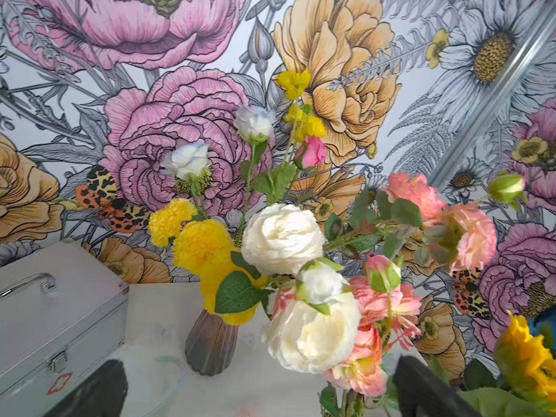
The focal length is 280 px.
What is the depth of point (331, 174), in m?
0.704
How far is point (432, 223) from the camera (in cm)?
32.6
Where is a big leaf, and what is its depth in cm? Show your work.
Position in the image: (239, 295)
Edge pixels: (221, 283), (247, 309)
Span in pixels = sqrt((247 - 221)^2 + (309 - 283)^2) = 37 px
True span: about 3.2 cm
Depth = focal length * true span / span in pixels = 280 * 3.2 / 37 = 24.2 cm
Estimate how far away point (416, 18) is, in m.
0.547
